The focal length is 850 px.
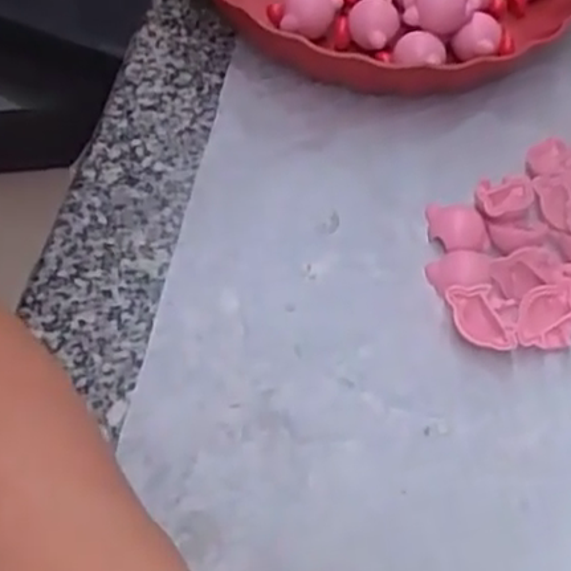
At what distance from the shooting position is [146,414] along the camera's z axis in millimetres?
367

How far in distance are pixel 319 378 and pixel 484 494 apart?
0.277 feet

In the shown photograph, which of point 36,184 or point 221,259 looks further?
point 36,184

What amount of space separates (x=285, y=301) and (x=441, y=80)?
14.8cm

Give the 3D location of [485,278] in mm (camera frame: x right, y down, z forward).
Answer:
(94, -3, 396)

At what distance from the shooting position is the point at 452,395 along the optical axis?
37.8cm

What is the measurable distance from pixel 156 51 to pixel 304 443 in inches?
9.67

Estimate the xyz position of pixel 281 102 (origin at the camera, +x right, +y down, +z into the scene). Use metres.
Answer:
(-0.002, -0.101, 0.465)

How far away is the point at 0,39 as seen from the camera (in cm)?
135.6

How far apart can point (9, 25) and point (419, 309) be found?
108.2cm

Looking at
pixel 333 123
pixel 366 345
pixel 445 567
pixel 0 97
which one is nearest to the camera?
pixel 445 567

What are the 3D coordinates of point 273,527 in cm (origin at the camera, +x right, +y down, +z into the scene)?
(-0.4, 9.4, 34.3)

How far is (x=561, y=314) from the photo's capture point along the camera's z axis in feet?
1.264

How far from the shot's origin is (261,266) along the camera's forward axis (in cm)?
40.5

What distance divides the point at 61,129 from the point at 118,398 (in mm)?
1028

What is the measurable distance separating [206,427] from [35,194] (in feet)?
3.626

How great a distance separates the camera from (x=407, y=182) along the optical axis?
16.95 inches

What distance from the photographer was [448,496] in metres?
0.352

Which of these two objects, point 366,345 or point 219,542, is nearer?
point 219,542

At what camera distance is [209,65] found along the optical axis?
0.474m

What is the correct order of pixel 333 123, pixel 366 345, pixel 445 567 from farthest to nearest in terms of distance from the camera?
pixel 333 123
pixel 366 345
pixel 445 567

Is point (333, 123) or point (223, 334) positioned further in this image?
point (333, 123)

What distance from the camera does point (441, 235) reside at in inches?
16.34
